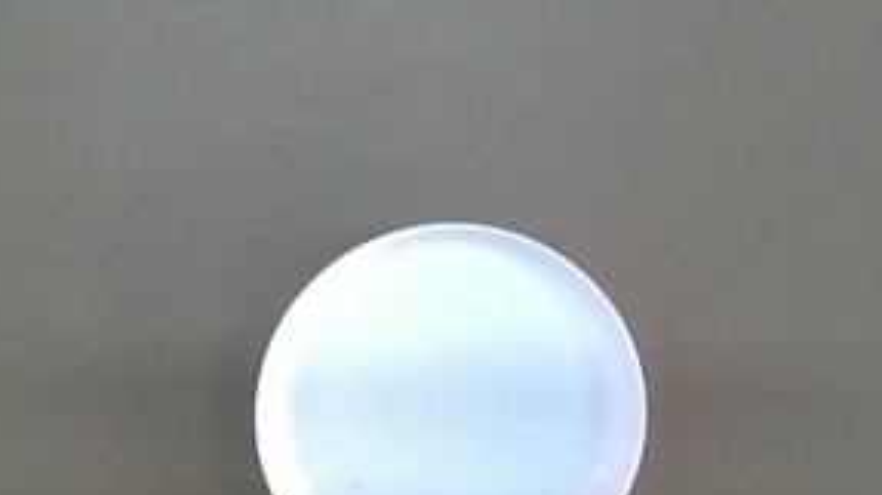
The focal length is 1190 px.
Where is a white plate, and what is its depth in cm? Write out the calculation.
Position in the image: (453, 392)
Opposite edges: (256, 415), (646, 415)
Size in pixels = 646 - 256 = 390 px
True size ~ 18.5 cm
Depth = focal length * true size / size in pixels = 1190 * 18.5 / 390 = 56.4 cm
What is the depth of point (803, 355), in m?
0.573
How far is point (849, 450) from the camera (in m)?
0.578
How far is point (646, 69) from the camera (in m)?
0.559
